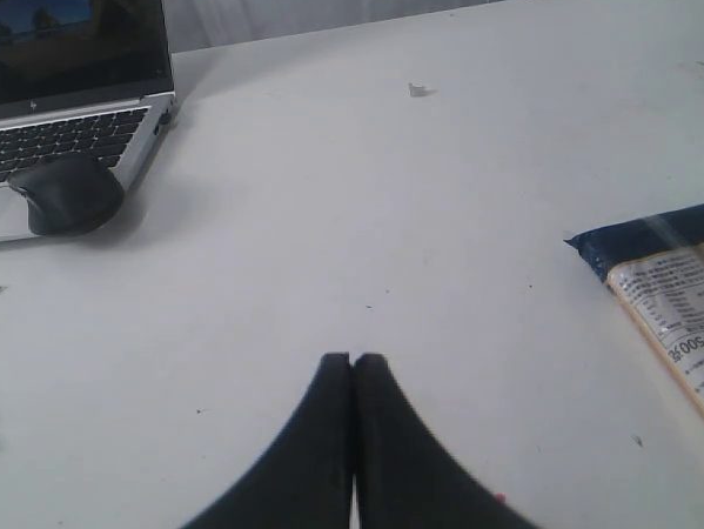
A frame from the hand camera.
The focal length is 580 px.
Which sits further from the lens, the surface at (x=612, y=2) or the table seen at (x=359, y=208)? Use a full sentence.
Comparing the table seen at (x=359, y=208) with the surface at (x=612, y=2), the object at greater depth is the surface at (x=612, y=2).

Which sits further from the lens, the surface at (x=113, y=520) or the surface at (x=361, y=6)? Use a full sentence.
Comparing the surface at (x=361, y=6) with the surface at (x=113, y=520), the object at greater depth is the surface at (x=361, y=6).

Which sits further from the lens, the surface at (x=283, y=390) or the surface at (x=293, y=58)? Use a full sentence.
Comparing the surface at (x=293, y=58) with the surface at (x=283, y=390), the object at greater depth is the surface at (x=293, y=58).

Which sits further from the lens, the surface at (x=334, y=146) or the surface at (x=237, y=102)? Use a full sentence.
Comparing the surface at (x=237, y=102) with the surface at (x=334, y=146), the object at greater depth is the surface at (x=237, y=102).

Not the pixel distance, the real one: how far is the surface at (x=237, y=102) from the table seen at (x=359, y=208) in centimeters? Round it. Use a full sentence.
The distance of the surface at (x=237, y=102) from the table seen at (x=359, y=208) is about 25 cm.

